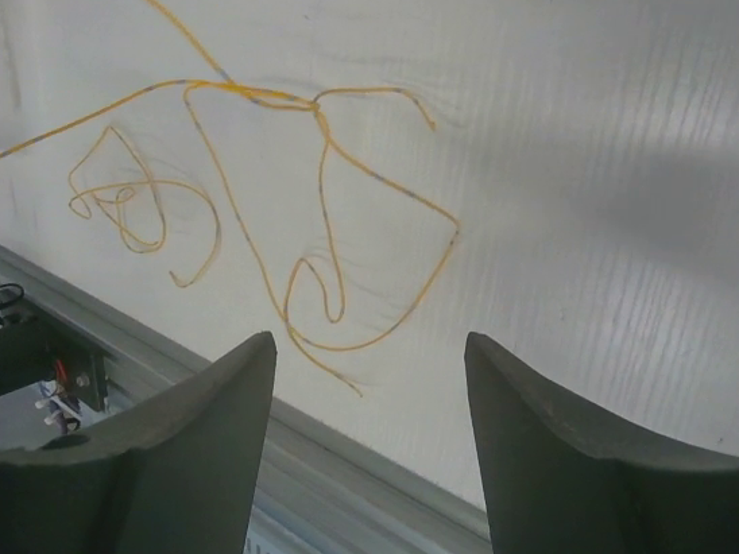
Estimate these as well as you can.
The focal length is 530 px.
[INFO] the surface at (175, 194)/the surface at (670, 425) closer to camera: surface at (670, 425)
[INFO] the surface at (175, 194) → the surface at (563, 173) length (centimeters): 25.5
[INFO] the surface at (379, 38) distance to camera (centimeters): 23.7
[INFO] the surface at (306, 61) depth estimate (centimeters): 26.4
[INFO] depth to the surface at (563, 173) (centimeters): 20.4
